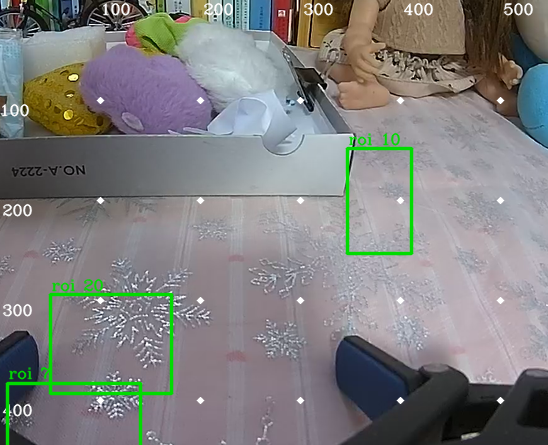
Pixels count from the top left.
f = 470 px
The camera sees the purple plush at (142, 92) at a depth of 0.238 m.
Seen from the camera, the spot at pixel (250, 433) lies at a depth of 0.133 m.
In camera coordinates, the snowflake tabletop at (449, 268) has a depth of 0.208 m.
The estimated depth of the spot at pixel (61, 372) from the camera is 0.139 m.
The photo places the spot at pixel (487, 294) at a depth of 0.196 m.
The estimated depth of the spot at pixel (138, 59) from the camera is 0.249 m.
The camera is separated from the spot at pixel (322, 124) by 0.269 m.
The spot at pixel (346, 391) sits 0.143 m from the camera.
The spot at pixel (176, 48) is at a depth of 0.293 m.
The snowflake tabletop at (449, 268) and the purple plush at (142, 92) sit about 0.179 m from each other.
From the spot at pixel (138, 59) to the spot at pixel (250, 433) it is 0.208 m.
